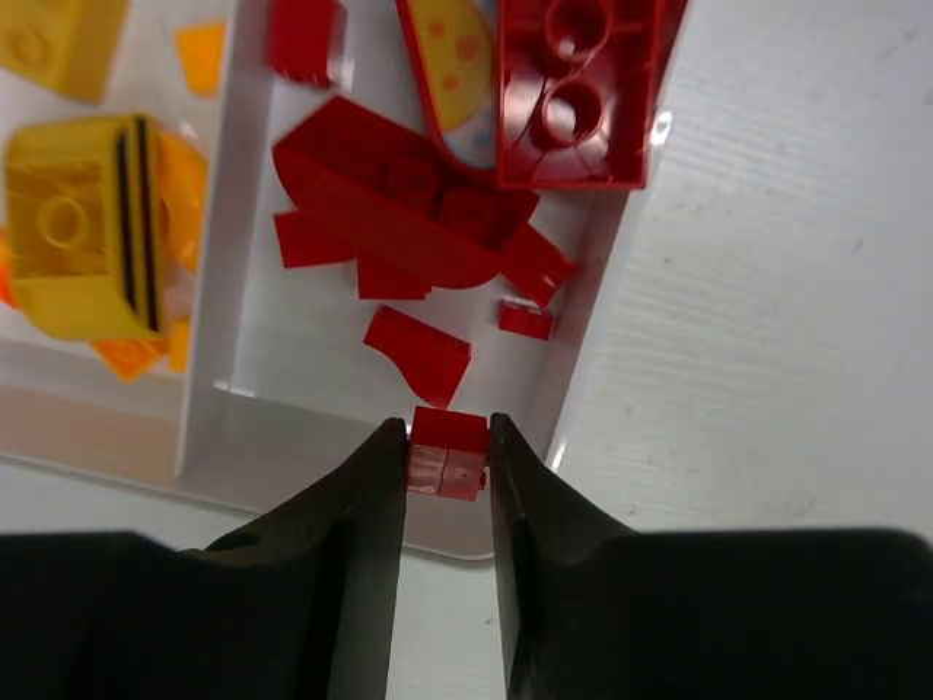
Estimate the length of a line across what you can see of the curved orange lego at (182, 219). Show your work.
Real size ~ 3.6 cm
Edges: (182, 139), (182, 266)
Apparent size = 266 - 139 = 127 px
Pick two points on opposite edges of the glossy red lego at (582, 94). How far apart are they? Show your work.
Real size ~ 3.2 cm
Edges: (501, 93), (655, 95)
Apparent size = sqrt((655 - 501)**2 + (95 - 93)**2) = 154 px
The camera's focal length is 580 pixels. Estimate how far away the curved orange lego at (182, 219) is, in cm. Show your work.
Depth = focal length * real size / apparent size = 580 * 3.6 / 127 = 16.4 cm
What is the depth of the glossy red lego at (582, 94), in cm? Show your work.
Depth = focal length * real size / apparent size = 580 * 3.2 / 154 = 12.1 cm
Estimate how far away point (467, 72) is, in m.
0.134
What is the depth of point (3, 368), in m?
0.189
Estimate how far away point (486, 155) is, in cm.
14.0
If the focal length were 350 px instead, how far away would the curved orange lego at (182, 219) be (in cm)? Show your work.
Depth = focal length * real size / apparent size = 350 * 3.6 / 127 = 9.9 cm
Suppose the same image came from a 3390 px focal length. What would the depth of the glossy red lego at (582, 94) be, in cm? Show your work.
Depth = focal length * real size / apparent size = 3390 * 3.2 / 154 = 70.4 cm
